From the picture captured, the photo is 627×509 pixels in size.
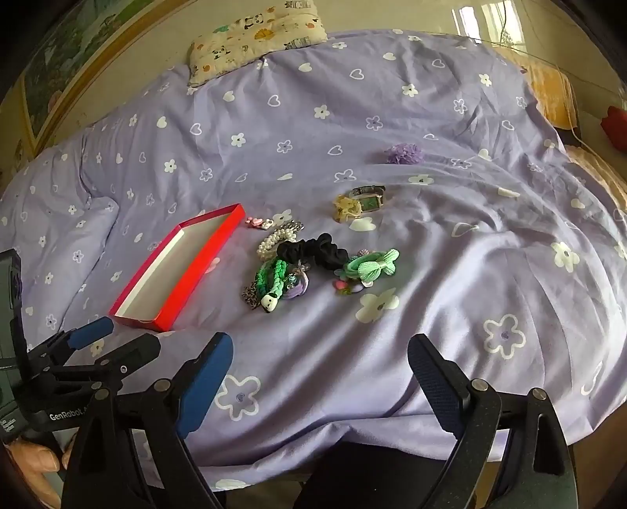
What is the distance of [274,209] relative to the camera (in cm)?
42.7

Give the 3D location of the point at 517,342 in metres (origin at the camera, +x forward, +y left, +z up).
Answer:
(0.142, -0.164, -0.061)

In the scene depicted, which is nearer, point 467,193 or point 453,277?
point 453,277

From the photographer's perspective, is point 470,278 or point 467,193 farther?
point 467,193

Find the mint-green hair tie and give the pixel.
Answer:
[372,264]

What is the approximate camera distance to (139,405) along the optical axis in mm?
55

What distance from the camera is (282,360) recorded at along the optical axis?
0.192 m

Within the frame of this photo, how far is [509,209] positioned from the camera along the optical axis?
25.3 centimetres

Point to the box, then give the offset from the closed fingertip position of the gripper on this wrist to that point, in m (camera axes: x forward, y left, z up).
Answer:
(176, 269), offset (0.272, 0.271, 0.034)

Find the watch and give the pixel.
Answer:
[366, 195]

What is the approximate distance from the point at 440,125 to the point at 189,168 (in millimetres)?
715

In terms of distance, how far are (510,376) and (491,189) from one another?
0.285m

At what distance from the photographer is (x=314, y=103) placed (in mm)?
541

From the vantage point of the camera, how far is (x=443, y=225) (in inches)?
10.74

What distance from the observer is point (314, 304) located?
23.3 centimetres

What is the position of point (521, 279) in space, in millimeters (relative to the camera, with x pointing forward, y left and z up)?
(176, -201, -11)

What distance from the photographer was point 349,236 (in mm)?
312

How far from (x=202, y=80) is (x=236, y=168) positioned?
35.1 centimetres

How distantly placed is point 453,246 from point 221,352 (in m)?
0.240
